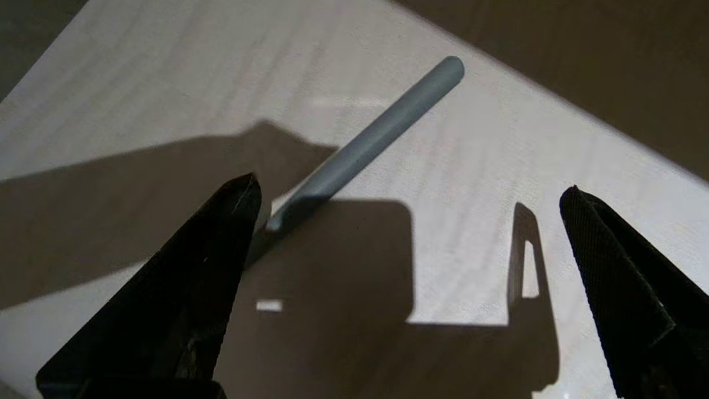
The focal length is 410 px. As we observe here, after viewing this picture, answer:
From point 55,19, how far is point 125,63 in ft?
0.121

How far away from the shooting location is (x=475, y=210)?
0.470 ft

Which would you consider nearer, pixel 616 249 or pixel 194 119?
pixel 616 249

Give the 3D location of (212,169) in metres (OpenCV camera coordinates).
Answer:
(-0.051, -0.011, 0.150)

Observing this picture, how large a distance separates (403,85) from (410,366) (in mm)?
99

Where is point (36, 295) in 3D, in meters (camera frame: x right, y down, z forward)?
(-0.108, 0.033, 0.143)

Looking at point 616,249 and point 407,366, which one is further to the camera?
point 407,366

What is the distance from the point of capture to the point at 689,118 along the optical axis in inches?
5.81

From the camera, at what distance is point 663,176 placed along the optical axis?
144 millimetres

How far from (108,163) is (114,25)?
5.5 centimetres

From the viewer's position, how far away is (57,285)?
5.66 inches

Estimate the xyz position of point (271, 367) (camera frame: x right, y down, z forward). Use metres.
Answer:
(-0.028, 0.056, 0.136)

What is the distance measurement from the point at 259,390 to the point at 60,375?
0.082 meters

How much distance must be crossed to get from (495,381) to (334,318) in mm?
57

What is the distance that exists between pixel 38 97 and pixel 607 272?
0.647 feet

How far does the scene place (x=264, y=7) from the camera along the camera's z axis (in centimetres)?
16.0

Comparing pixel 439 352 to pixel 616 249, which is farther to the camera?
pixel 439 352

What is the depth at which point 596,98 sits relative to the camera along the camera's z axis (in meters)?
0.150

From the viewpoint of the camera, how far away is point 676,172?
0.144m

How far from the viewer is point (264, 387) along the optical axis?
0.444 feet

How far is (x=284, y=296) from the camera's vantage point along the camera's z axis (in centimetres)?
14.1
